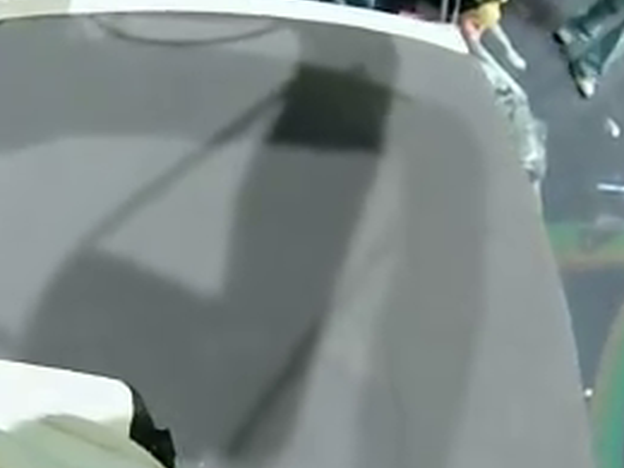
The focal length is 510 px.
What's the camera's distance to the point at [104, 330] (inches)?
12.9

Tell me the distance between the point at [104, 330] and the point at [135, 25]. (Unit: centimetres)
29.4

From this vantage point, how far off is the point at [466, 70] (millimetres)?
615

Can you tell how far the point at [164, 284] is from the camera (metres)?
0.357

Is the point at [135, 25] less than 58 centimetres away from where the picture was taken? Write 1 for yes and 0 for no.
1

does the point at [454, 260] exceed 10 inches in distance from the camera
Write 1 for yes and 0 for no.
1

